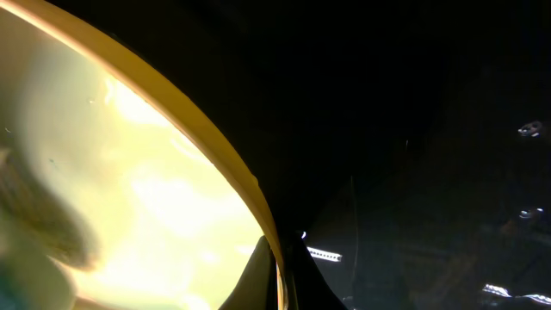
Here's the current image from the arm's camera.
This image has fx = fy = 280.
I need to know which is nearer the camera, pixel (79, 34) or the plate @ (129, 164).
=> Pixel (79, 34).
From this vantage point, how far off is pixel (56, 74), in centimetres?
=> Approximately 8.7 cm.
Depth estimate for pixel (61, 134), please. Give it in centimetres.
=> Approximately 9.9 cm.
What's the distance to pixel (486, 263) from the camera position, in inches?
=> Approximately 3.7 in.
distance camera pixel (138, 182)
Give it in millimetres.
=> Approximately 101 mm.
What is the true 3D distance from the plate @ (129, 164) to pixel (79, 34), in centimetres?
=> Approximately 4.5 cm.
